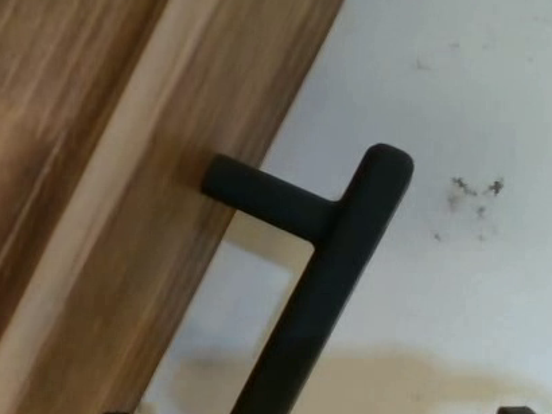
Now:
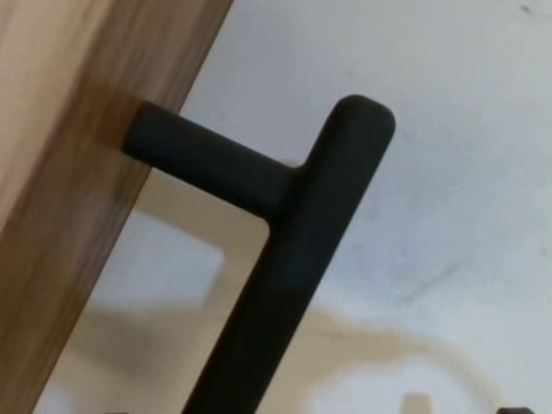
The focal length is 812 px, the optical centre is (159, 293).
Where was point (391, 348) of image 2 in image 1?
out of view
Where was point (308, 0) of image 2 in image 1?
out of view
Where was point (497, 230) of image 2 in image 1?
out of view
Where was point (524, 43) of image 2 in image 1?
out of view
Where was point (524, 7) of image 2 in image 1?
out of view
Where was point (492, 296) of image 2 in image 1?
out of view
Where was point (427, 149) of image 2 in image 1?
out of view
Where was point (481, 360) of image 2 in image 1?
out of view
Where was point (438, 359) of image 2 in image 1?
out of view
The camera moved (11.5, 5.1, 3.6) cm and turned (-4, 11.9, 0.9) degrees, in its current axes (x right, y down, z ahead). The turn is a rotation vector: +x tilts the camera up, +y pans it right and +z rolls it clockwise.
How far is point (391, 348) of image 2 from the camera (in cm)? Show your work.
In image 1: out of view, so can't triangulate
Estimated depth ≈ 24.7 cm
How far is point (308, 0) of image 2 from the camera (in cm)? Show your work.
In image 1: out of view, so can't triangulate
Estimated depth ≈ 25.6 cm
